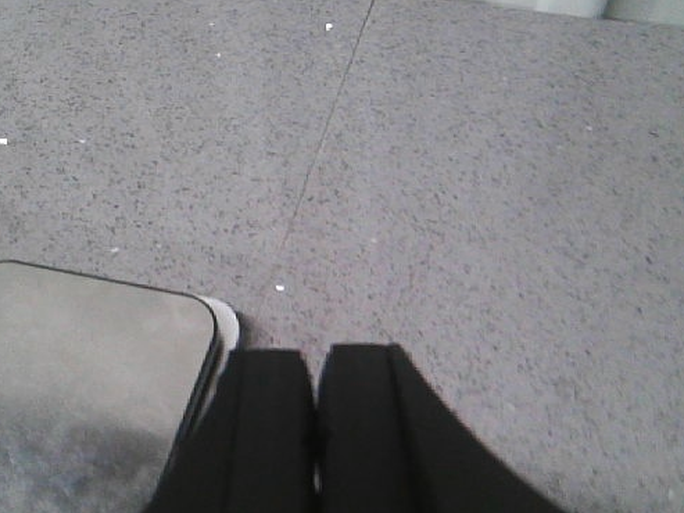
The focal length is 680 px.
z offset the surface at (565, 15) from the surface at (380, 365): 41.1 cm.
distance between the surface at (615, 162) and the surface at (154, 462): 32.3 cm.
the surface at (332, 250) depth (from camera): 39.9 cm.
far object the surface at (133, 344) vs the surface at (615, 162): The surface at (615, 162).
